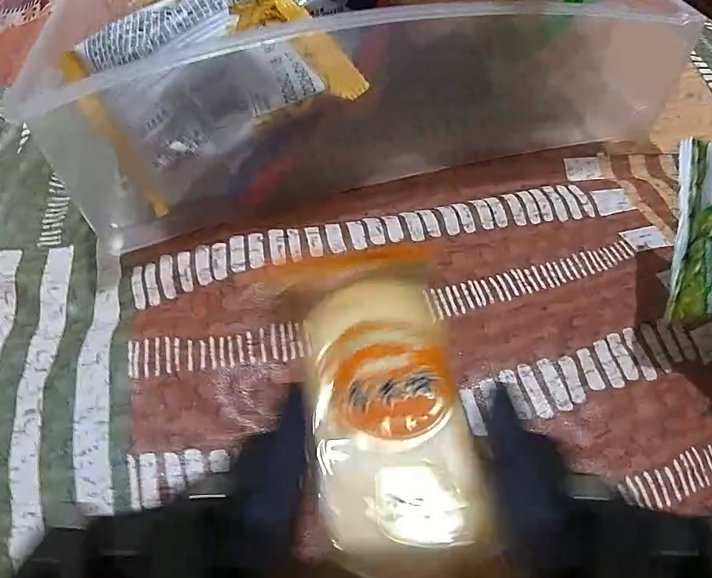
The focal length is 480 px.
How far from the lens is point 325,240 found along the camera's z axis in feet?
0.513

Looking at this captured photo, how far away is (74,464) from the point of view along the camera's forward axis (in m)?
0.112

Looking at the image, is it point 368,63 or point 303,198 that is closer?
point 368,63

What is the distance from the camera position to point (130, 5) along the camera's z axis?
20.6 centimetres

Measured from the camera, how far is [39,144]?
11.0 cm

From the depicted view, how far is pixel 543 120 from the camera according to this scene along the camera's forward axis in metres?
0.172

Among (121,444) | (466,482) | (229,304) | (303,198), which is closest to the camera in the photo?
(466,482)

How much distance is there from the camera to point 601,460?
0.362 ft

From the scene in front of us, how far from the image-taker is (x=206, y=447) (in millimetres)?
119

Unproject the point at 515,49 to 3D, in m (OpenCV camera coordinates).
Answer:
(0.051, -0.079, 0.136)

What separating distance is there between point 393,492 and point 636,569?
0.051 meters

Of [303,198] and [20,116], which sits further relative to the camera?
[303,198]

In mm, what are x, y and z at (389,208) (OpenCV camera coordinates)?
(12, -29, 168)

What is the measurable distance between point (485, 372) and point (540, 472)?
4.9cm

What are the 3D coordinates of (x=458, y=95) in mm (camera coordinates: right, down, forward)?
(34, -65, 149)

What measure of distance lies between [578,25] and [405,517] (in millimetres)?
157

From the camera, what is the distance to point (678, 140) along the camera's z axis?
207 mm

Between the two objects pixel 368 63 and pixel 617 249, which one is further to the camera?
pixel 617 249

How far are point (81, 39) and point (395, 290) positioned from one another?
15.9 centimetres

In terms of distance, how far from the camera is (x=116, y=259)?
0.159m

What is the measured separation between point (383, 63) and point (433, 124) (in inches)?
1.43

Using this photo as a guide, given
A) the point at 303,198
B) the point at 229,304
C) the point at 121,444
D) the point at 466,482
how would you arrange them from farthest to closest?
1. the point at 303,198
2. the point at 229,304
3. the point at 121,444
4. the point at 466,482

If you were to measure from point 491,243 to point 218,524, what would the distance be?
124mm
